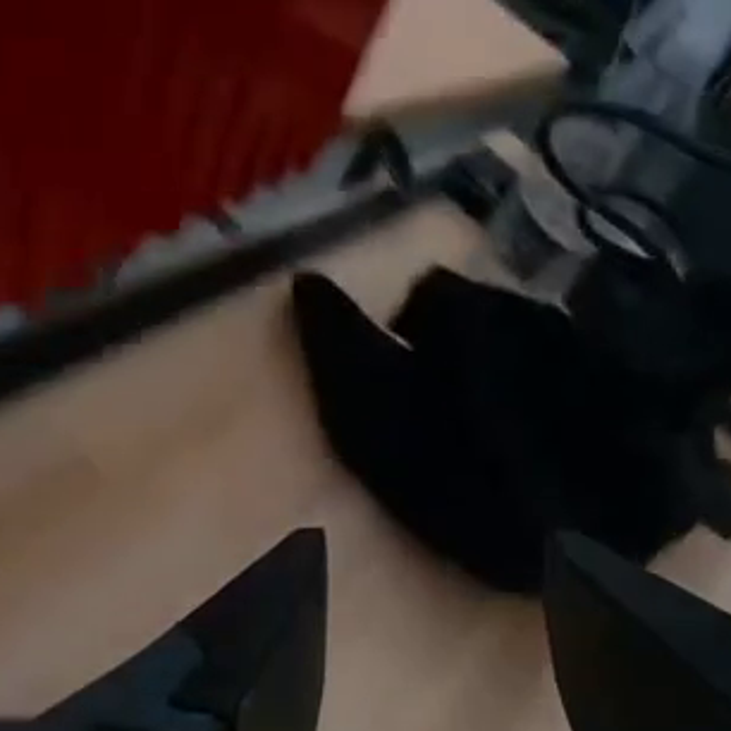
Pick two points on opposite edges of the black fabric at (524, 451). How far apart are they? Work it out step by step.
True size ≈ 26.9 cm
Edge pixels: (298, 277), (655, 553)
Size in pixels = sqrt((655 - 298)^2 + (553 - 277)^2) = 451 px
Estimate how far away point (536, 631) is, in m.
0.414
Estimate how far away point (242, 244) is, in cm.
50.5
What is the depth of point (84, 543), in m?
0.338
